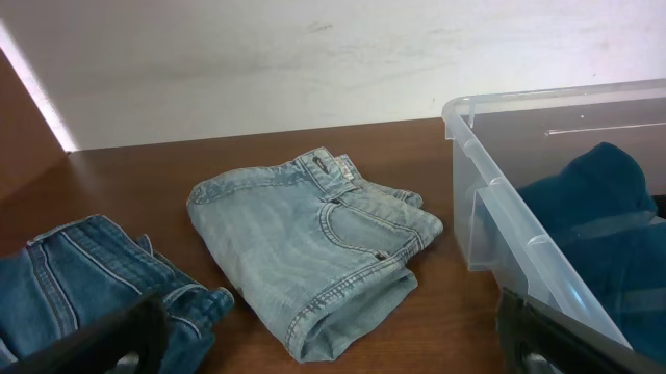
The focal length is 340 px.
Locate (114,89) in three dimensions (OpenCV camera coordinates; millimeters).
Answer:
(-390, -175, 595)

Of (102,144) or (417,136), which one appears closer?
(417,136)

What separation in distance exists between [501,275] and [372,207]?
0.139 metres

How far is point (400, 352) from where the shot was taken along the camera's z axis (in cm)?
25.5

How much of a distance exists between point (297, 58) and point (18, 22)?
45.1 cm

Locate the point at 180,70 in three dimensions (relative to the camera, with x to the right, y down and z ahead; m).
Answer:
(-0.263, -0.202, 0.574)

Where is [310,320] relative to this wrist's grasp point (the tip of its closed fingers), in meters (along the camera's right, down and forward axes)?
(-0.015, 0.057, 0.135)

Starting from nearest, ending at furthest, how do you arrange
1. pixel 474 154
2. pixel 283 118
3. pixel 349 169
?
pixel 474 154
pixel 349 169
pixel 283 118

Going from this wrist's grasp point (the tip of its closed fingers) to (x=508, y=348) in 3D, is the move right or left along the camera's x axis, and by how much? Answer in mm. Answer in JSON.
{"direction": "right", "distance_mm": 47}

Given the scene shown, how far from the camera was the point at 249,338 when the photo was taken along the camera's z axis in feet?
0.913

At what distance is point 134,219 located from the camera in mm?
441

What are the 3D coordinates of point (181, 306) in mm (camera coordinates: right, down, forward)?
(-114, 88, 249)

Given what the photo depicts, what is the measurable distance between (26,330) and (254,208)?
192mm

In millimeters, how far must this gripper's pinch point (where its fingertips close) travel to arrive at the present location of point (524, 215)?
127

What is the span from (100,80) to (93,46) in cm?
5.7

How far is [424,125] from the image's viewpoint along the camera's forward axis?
588mm

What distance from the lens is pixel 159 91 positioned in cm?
59.5

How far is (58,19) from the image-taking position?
0.536 m

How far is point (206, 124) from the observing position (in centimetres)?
62.5

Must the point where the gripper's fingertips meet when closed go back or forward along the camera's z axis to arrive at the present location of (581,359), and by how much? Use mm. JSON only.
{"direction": "back", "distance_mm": 31}

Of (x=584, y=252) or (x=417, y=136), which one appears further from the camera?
(x=417, y=136)

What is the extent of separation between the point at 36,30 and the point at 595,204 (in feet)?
2.589

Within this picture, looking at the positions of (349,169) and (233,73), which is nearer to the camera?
(349,169)

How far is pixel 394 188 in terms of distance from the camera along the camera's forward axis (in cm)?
43.6

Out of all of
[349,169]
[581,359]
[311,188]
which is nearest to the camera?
[581,359]

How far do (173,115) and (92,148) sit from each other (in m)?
0.193

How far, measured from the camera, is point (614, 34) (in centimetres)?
52.3
